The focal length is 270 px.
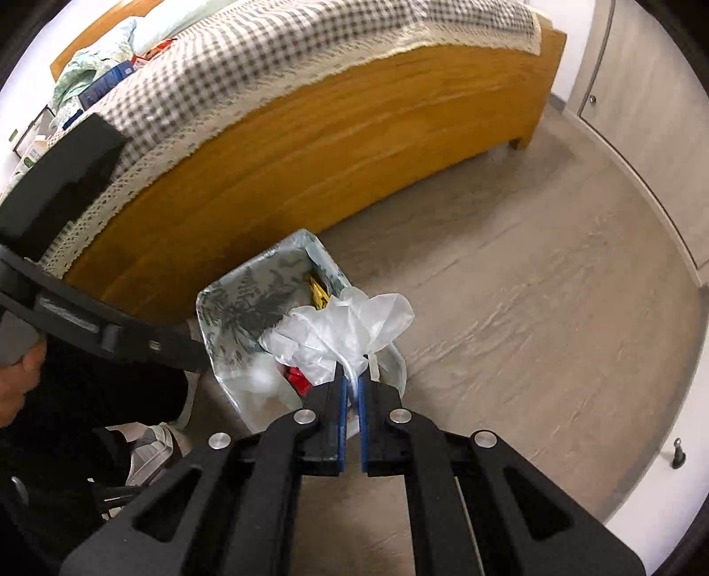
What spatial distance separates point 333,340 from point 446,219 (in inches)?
18.14

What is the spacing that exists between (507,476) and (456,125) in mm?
502

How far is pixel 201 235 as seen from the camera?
0.339 m

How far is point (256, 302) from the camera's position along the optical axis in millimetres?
421

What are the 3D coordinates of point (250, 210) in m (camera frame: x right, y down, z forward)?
(-0.146, -0.120, 0.354)

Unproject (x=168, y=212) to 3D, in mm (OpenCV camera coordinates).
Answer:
(-232, -103, 273)

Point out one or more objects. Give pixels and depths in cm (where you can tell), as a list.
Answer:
- checked cover (266, 58)
- door stop (678, 452)
- bin (248, 301): 41.0 cm

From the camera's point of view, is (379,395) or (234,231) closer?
(379,395)

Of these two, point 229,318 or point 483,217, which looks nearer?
point 229,318

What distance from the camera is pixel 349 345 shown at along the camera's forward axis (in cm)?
12.7

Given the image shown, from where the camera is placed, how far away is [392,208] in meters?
0.529

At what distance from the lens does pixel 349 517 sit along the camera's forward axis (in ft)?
1.237

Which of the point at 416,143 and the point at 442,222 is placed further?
the point at 442,222

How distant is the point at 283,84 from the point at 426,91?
0.208 m

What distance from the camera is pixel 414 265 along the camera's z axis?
1.583 ft

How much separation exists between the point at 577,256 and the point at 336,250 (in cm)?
53.2

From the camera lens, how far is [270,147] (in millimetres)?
282

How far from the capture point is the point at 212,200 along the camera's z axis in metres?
0.302
